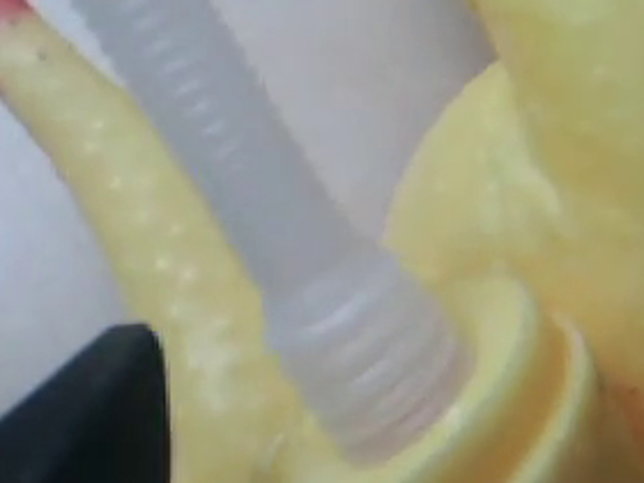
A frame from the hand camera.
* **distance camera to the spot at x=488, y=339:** 12.2cm
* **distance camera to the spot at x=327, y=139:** 23.9cm
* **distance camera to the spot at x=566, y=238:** 14.3cm
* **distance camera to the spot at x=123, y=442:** 10.7cm
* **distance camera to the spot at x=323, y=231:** 12.3cm
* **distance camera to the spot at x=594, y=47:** 13.9cm
